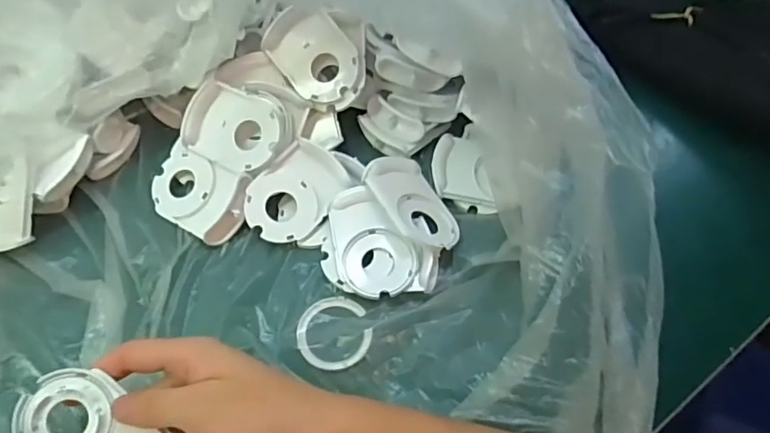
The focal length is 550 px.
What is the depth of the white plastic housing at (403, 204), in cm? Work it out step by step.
Endpoints: (379, 158), (447, 249)
Real size ≈ 8.5 cm
Size in the image = √((447 − 379)² + (249 − 158)²) = 114 px
Distance from the camera = focal length × real size ÷ size in the image = 550 × 8.5 ÷ 114 = 41.0 cm
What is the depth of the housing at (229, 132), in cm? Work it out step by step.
Endpoints: (190, 107), (280, 149)
Real size ≈ 7.7 cm
Size in the image = √((280 − 190)² + (149 − 107)²) = 99 px
Distance from the camera = focal length × real size ÷ size in the image = 550 × 7.7 ÷ 99 = 42.8 cm
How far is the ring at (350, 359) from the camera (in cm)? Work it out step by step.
Endpoints: (295, 333), (372, 333)
Real size ≈ 5.2 cm
Size in the image = 372 − 295 = 77 px
Distance from the camera = focal length × real size ÷ size in the image = 550 × 5.2 ÷ 77 = 37.1 cm
